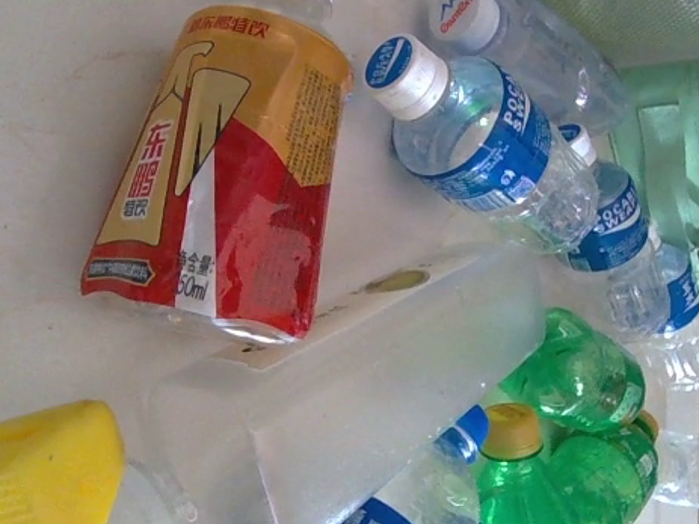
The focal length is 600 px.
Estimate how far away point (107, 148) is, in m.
0.18
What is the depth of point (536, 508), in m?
0.29
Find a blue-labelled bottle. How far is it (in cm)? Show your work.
Position in the image: (473, 135)
Edge pixels: (441, 195), (521, 89)
Size in the image = √((521 - 441)² + (195 - 89)²) = 133 px
Physical size ≈ 5.9 cm
Distance = focal length · physical size / size in the image = 600 · 5.9 / 133 = 26.6 cm
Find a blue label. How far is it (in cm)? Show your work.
Position in the image: (500, 175)
Edge pixels: (459, 203), (537, 107)
Size in the image = √((537 - 459)² + (203 - 107)²) = 124 px
Physical size ≈ 5.7 cm
Distance = focal length · physical size / size in the image = 600 · 5.7 / 124 = 27.6 cm
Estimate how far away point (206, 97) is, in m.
0.16
